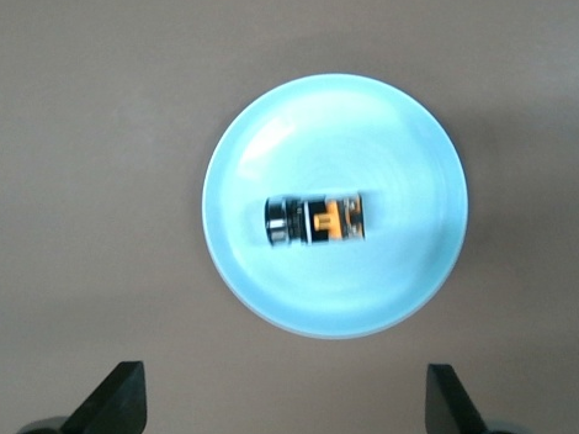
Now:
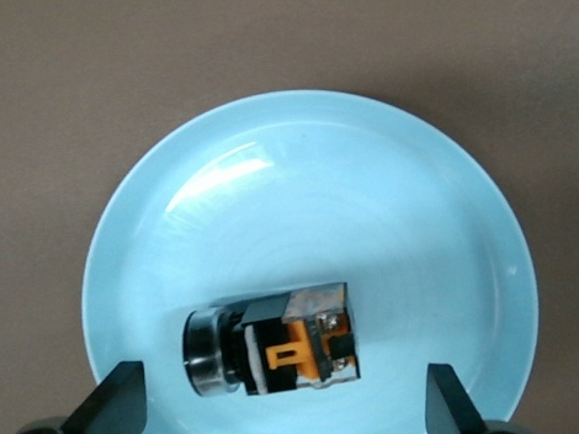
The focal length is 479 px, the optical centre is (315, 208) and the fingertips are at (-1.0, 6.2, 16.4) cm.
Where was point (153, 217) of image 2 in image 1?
[246, 143]
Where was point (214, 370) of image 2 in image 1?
[283, 229]
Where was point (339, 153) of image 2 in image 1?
[362, 114]
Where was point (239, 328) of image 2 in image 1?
[298, 206]
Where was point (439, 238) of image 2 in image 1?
[415, 170]
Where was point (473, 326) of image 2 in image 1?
[430, 221]
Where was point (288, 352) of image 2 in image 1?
[326, 219]
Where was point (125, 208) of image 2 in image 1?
[232, 137]
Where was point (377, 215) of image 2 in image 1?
[380, 153]
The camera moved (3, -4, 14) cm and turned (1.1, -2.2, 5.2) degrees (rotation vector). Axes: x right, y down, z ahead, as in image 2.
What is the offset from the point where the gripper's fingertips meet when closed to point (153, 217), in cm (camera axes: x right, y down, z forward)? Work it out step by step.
In image 1: (246, 143)
Lens distortion: small
With the camera's turn undone = (246, 143) rotated by (-1.1, 2.2, -5.2) degrees = (260, 158)
Parallax in x = 260 − 153 = 107 px
Pixels from centre = 260 − 315 = -55 px
Depth = (focal length × move right − pixels from centre × move ahead) ÷ parallax = (479 × 3 − (-55) × 14) ÷ 107 = (1437 − (-770)) ÷ 107 = 2207 ÷ 107 = 20.6 cm
Right of the camera = (x − centre x) × depth ÷ focal length = (153 − 315) × 20.6 ÷ 479 = -7.0 cm
Down from the camera = (y − centre y) × depth ÷ focal length = (217 − 208) × 20.6 ÷ 479 = 0.4 cm
Offset = (right, down, depth) − fingertips = (-7.0, 0.4, 20.6) − (-1.0, 6.2, 16.4) = (-6.0, -5.8, 4.2) cm
Between the fingers? no
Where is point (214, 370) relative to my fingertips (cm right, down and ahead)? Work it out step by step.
In image 1: (283, 229)
Lens distortion: small
With the camera's turn undone = (283, 229) rotated by (-1.1, 2.2, -5.2) degrees = (304, 240)
Parallax in y = 240 − 370 = -130 px
Pixels from centre = 240 − 208 = 32 px
Depth = (focal length × move down − pixels from centre × move ahead) ÷ parallax = (479 × (-4) − 32 × 14) ÷ (-130) = (-1916 − 448) ÷ (-130) = -2364 ÷ (-130) = 18.2 cm
Right of the camera = (x − centre x) × depth ÷ focal length = (214 − 315) × 18.2 ÷ 479 = -3.8 cm
Down from the camera = (y − centre y) × depth ÷ focal length = (370 − 208) × 18.2 ÷ 479 = 6.2 cm
Offset = (right, down, depth) − fingertips = (-3.8, 6.2, 18.2) − (-1.0, 6.2, 16.4) = (-2.8, 0.0, 1.8) cm
Between the fingers? no
